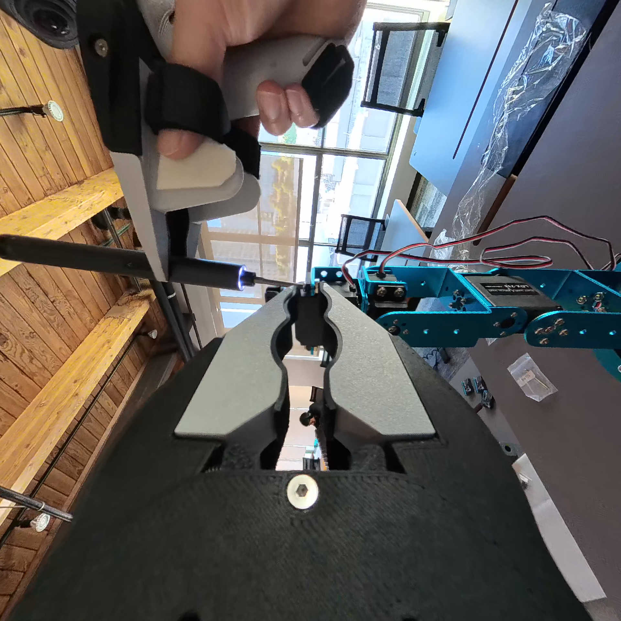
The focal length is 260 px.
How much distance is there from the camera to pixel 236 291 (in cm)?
442.6

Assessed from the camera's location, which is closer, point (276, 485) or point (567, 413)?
point (276, 485)

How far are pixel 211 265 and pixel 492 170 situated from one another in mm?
539

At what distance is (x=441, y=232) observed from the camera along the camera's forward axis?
595 millimetres

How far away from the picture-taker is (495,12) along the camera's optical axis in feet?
3.453

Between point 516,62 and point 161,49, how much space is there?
57.4 cm

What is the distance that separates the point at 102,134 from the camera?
11.6 cm

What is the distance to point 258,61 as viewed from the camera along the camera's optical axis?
0.420ft

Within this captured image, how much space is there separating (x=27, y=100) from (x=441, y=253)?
3.097m

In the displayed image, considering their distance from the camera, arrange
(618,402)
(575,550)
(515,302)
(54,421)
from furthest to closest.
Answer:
(54,421), (575,550), (618,402), (515,302)

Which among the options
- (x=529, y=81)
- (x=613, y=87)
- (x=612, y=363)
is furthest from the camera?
(x=529, y=81)

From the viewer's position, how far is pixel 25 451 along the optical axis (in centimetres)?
183.1

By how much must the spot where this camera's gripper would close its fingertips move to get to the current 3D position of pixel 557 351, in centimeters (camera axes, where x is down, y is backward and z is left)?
(6.7, -18.3, -31.9)

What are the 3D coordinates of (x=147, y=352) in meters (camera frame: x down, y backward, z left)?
(0.598, -3.748, 2.338)

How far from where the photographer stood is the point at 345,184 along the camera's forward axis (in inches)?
134.50

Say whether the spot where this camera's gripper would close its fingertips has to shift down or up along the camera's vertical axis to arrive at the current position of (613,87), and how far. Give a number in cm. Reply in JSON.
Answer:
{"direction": "up", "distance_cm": 23.5}

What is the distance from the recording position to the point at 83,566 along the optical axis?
0.139 ft

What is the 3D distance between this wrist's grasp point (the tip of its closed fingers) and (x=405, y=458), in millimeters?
108

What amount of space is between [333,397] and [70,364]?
3.211 m

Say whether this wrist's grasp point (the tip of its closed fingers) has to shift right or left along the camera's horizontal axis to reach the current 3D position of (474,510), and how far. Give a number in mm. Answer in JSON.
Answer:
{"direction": "right", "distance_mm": 32}

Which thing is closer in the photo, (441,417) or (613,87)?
(441,417)

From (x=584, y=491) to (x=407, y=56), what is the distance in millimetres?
2439

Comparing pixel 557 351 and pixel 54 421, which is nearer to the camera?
pixel 557 351

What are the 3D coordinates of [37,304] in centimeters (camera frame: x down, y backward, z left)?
(-5.1, -209.1, 219.2)

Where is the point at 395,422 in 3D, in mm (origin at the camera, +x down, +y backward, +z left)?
(29, -67, -22)

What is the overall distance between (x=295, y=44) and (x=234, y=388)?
0.159 meters

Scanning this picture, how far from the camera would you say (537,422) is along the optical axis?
1.169ft
